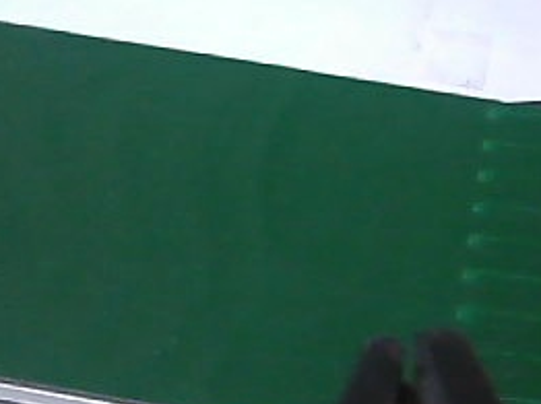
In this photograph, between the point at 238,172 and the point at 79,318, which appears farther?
the point at 238,172

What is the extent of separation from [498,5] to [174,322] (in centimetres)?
28.7

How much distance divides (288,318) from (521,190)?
0.094 metres

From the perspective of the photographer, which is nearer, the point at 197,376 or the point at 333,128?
the point at 197,376

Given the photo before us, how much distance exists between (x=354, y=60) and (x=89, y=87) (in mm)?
159

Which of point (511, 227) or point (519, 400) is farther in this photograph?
point (511, 227)

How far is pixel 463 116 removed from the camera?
0.371 m

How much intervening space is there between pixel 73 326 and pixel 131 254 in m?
0.030

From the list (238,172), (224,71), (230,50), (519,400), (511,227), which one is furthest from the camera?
(230,50)

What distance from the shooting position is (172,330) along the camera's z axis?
0.321 m

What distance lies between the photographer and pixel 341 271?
33.1cm

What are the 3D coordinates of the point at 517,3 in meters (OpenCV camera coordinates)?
(0.130, -0.106, 0.524)

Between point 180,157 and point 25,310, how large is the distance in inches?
2.91

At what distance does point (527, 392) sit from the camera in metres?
0.299

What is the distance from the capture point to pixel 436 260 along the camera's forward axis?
331 millimetres

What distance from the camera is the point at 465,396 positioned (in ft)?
0.313

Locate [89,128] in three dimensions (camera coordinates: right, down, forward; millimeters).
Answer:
(-64, -27, 377)

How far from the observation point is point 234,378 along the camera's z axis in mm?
309

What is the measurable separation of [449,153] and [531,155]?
3.0 cm

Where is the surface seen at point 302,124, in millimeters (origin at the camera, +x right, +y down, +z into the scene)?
(12, -28, 373)

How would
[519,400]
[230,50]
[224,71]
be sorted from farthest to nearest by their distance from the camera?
[230,50]
[224,71]
[519,400]

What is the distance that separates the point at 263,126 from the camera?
0.373 meters

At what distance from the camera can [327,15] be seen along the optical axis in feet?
1.732
